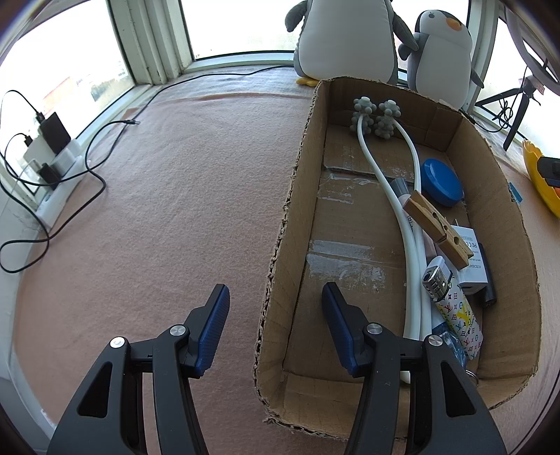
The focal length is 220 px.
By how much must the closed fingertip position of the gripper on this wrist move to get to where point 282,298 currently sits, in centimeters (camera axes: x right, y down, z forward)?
(0.3, -0.7, -4.0)

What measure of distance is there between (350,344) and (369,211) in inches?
4.45

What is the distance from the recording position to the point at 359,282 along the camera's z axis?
0.129 m

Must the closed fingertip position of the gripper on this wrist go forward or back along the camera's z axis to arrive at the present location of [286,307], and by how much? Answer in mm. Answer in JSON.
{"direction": "back", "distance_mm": 32}

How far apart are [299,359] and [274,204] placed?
11.4 cm

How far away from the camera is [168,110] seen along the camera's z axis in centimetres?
28.4

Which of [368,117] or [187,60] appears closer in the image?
[368,117]

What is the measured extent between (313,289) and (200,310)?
6.9cm

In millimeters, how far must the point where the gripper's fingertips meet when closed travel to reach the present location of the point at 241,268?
29

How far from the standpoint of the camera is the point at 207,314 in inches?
3.47

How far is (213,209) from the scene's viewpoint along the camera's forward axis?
0.563 ft

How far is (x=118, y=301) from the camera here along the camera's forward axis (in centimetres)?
13.5

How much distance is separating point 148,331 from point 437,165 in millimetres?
279

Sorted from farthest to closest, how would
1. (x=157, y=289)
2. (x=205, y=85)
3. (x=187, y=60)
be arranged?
(x=187, y=60), (x=205, y=85), (x=157, y=289)

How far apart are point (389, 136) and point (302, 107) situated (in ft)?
0.398

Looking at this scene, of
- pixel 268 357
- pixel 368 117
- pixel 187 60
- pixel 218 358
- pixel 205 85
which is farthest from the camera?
pixel 187 60

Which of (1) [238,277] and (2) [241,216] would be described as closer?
(1) [238,277]

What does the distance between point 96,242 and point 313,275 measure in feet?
0.695

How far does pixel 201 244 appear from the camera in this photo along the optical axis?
0.512 feet

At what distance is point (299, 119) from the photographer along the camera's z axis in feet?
0.759

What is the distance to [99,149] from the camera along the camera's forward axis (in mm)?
256

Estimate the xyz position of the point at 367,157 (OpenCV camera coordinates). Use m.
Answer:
(0.069, -0.057, 0.147)

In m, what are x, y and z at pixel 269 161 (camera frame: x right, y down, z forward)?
(-0.006, -0.067, 0.196)

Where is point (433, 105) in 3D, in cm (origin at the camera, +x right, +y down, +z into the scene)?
(16.7, -13.6, 15.3)

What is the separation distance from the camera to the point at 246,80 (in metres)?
0.322

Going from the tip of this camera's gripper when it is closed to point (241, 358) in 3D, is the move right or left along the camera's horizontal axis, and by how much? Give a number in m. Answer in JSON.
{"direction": "left", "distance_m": 0.021}

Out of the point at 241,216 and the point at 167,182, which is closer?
the point at 241,216
